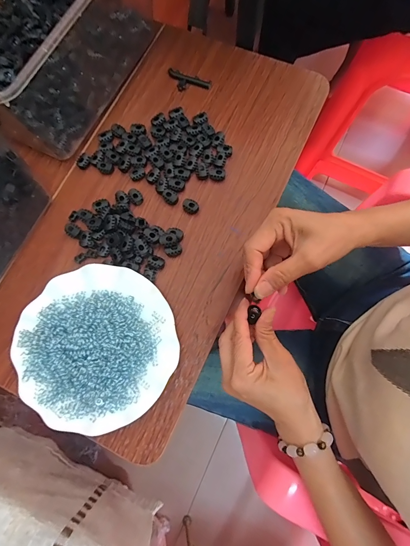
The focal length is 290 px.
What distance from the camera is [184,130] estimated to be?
412mm

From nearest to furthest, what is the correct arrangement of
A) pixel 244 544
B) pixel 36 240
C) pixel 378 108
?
pixel 36 240 → pixel 244 544 → pixel 378 108

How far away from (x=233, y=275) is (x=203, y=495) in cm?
70.0

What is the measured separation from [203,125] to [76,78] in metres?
0.186

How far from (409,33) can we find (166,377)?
0.679m

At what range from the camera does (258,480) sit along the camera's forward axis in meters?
0.362

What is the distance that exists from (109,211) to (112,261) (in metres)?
0.069

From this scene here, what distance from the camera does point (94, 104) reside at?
40.8cm

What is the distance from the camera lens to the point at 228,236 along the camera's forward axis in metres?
0.383

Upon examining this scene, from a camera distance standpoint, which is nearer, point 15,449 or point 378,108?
point 15,449

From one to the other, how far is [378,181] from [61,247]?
0.805 m

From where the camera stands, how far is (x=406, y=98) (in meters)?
0.920

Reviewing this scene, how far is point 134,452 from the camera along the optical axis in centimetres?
32.5

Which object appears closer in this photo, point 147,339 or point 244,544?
point 147,339

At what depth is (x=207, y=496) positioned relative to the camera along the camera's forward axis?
759 mm

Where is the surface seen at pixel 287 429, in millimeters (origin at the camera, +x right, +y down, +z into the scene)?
(83, 157, 291)

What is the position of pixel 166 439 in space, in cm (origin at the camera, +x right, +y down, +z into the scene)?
(-4.4, 18.9, 32.7)

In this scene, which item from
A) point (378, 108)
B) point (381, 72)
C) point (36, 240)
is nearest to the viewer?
point (36, 240)

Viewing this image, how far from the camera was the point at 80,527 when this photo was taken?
348 mm

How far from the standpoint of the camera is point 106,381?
1.051 feet

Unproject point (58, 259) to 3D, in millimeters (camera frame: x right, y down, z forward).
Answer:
(-193, -18, 381)

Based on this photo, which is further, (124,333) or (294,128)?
(294,128)

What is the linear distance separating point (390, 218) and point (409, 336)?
0.118m
